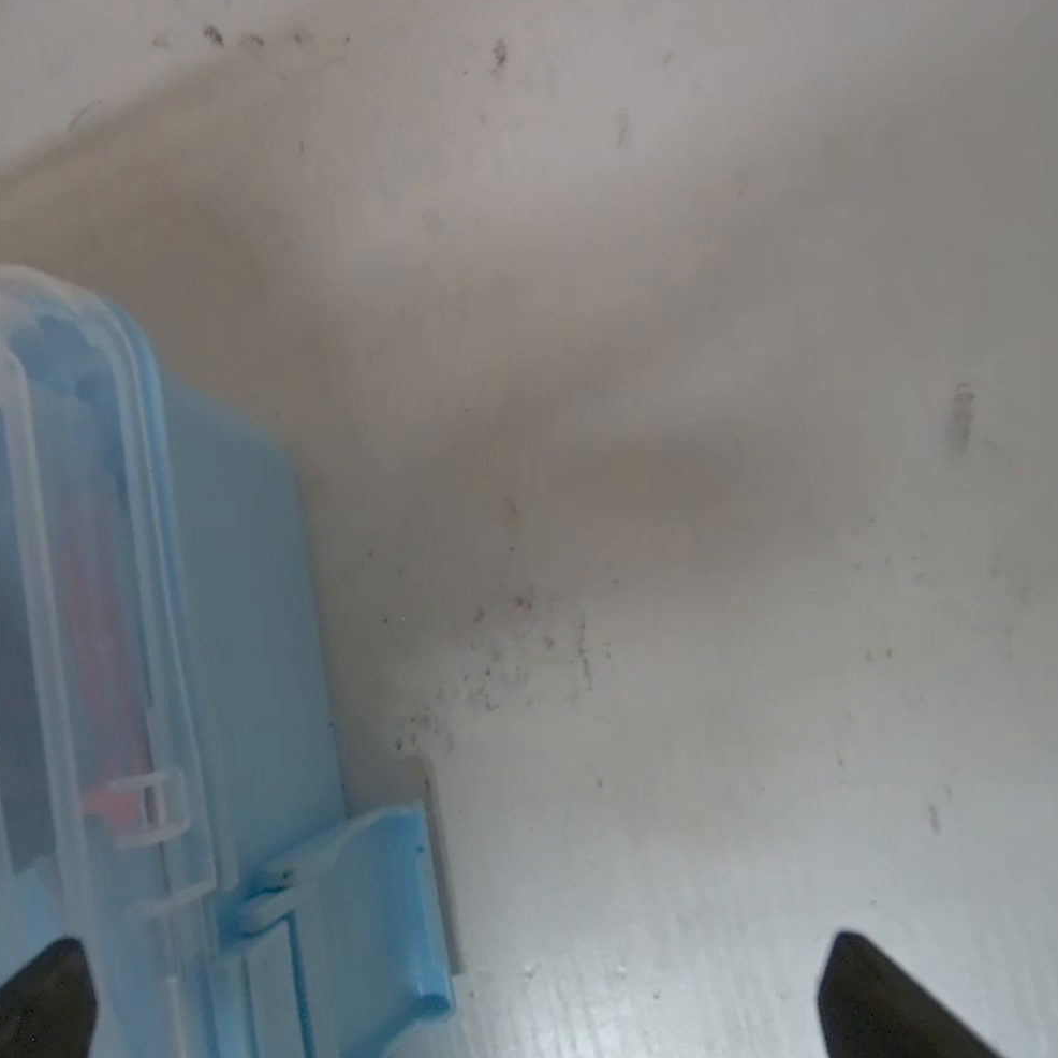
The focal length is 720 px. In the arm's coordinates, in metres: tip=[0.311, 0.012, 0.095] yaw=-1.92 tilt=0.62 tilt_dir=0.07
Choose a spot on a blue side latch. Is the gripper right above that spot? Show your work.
Blue side latch: pixel (362, 913)
Going straight down, the gripper lands at: (527, 837)
Error right in the picture ≈ -0.035 m
Error up in the picture ≈ -0.014 m
Picture right, in the arm's axes = (cos(yaw), sin(yaw)) = (cos(-1.92), sin(-1.92)) = (-0.342, -0.940)
Picture up, in the arm's axes = (-sin(yaw), cos(yaw)) = (0.940, -0.342)
Move = error right * picture right + error up * picture up = -0.035 * (-0.342, -0.940) + (-0.014) * (0.940, -0.342) = (-0.001, 0.038) m
Goal = tip + move = (0.311, 0.012) + (-0.001, 0.038) = (0.310, 0.050) m
Length of the move = sqrt((-0.001)^2 + 0.038^2) = 0.038 m
Lined up (within 0.02 m)? 0.038 >= 0.02, so no
